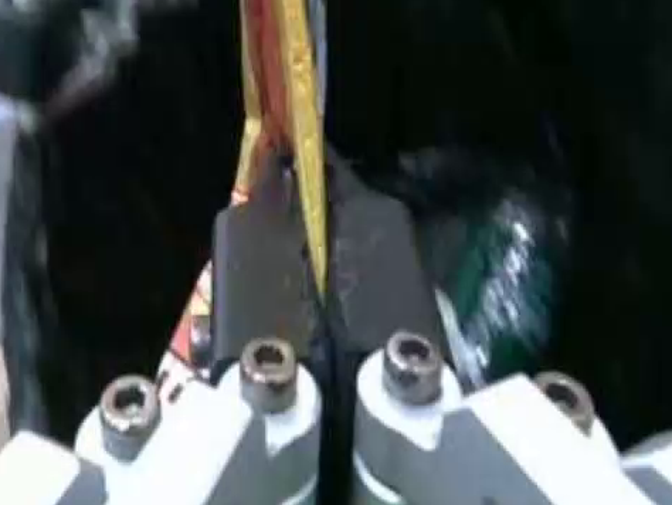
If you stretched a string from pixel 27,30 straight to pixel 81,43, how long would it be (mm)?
28 millimetres

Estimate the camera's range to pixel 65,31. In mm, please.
220 millimetres

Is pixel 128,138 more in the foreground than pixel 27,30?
no

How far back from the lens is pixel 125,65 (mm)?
255 millimetres

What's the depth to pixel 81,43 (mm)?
229 millimetres

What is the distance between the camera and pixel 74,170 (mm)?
251 millimetres

